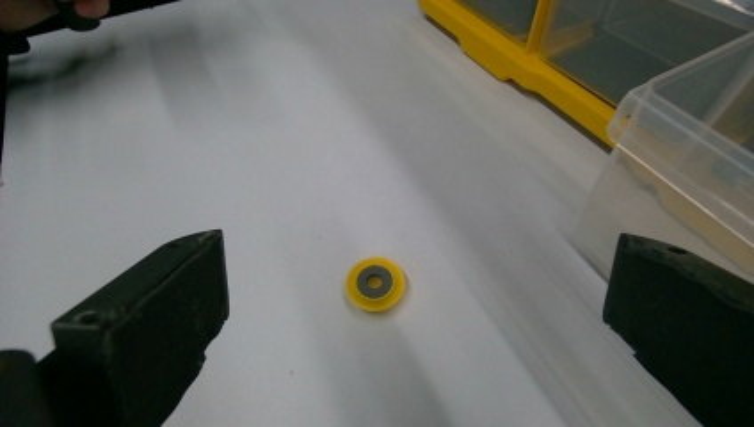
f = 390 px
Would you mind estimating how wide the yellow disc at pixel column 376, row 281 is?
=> 3.0 cm
